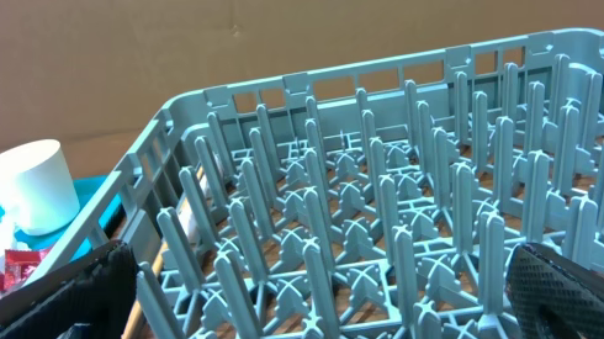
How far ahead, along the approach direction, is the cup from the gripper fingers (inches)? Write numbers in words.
ten inches
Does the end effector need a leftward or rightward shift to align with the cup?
left
